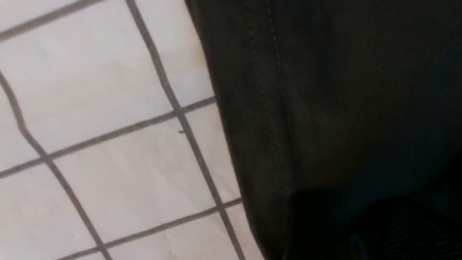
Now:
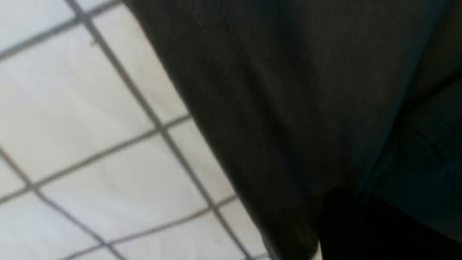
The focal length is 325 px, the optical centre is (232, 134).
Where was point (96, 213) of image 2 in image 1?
out of view
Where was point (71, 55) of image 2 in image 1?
[162, 139]
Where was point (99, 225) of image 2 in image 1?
out of view
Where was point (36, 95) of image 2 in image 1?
[126, 168]
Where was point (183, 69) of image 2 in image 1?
[249, 156]
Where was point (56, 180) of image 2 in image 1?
[122, 241]
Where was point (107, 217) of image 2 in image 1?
out of view
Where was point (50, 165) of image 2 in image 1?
[120, 228]
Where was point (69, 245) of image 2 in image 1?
out of view
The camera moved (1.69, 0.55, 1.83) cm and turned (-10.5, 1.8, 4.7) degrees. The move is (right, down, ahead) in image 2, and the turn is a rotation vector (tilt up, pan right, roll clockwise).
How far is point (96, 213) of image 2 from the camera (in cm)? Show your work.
In image 1: out of view, so can't triangulate
Estimated depth: about 12.4 cm
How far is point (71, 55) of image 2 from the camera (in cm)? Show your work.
In image 1: (162, 139)
Lens distortion: small
With the camera's turn undone = (162, 139) rotated by (10.5, -1.8, -4.7) degrees = (148, 85)
Disparity in x = 148 - 71 = 77 px
Pixels from centre = 148 - 232 = -84 px
Depth = (focal length * move right - pixels from centre * move ahead) / disparity = (325 * 1.69 - (-84) * 1.83) / 77 = (549.25 - (-153.72)) / 77 = 702.97 / 77 = 9.1 cm
